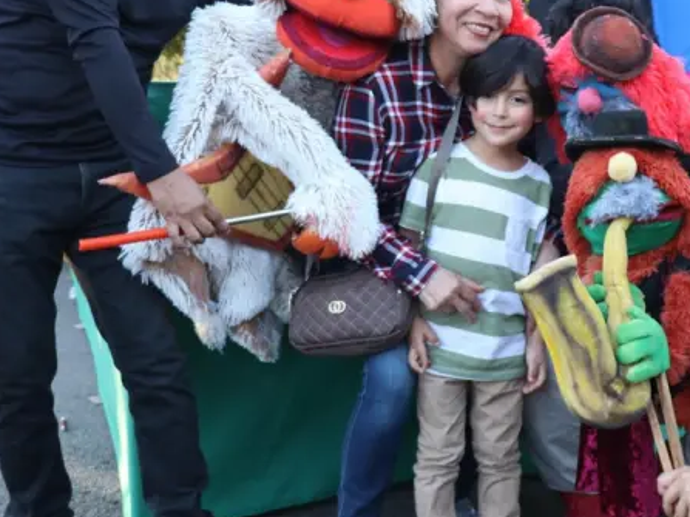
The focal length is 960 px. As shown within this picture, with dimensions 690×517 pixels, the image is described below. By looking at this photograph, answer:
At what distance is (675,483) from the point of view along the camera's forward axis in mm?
1512

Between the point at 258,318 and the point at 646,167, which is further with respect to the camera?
the point at 258,318

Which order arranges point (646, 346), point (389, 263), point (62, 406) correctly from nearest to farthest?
point (646, 346) → point (389, 263) → point (62, 406)

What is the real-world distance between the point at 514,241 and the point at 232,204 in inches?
23.9

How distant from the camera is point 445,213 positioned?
2034mm

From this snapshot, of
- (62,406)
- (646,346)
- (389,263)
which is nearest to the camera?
(646,346)

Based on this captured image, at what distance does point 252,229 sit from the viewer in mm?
2064

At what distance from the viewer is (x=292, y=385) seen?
8.24 ft

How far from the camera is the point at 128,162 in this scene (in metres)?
2.07

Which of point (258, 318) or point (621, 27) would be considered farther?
point (258, 318)

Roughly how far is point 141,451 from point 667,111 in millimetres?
1276

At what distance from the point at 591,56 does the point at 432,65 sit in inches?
15.9

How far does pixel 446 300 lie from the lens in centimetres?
197

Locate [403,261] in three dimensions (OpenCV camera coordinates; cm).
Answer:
(12, 1, 197)

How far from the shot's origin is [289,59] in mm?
2052

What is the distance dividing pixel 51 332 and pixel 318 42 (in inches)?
32.3

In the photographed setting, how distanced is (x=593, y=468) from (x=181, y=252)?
1.01 meters

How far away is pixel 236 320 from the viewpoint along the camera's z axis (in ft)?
6.85

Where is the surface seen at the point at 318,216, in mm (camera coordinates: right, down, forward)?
(-49, -81, 1874)

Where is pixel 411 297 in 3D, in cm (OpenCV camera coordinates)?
(14, 8, 201)

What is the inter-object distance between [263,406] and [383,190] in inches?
28.2

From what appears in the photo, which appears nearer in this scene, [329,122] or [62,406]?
[329,122]

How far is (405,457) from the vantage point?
2.68m
